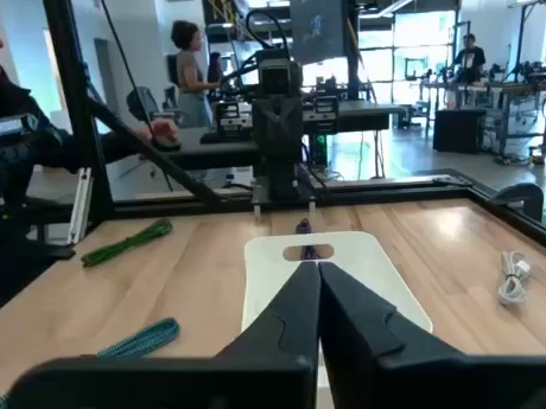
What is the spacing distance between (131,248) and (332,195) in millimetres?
406

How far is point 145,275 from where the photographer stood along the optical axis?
0.551 meters

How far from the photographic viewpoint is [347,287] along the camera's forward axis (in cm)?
8.6

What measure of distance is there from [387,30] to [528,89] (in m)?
1.776

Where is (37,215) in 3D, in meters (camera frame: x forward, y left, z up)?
(0.795, 0.484, -0.022)

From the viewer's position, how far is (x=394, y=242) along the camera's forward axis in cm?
59.9

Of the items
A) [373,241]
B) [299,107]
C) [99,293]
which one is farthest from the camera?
[299,107]

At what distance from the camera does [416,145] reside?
508.0cm

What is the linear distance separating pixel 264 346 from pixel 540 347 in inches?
15.97

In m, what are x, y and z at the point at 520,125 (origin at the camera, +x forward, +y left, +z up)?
(4.403, -2.921, 0.938)

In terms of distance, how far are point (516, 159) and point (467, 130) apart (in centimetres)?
67.2

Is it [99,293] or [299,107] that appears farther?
[299,107]

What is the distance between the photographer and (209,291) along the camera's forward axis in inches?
19.65

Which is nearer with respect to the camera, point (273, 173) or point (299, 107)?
point (299, 107)

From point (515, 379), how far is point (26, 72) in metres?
5.655

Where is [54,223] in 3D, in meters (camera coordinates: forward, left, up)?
(0.789, 0.446, -0.039)

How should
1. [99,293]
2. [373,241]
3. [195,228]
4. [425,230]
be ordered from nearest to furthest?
[373,241] < [99,293] < [425,230] < [195,228]

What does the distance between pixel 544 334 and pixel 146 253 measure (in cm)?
54.5

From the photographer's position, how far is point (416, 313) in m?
0.290

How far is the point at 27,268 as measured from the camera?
605 mm

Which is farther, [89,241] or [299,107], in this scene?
[89,241]

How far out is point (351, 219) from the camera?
2.326 feet

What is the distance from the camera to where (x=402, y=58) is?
481.9cm
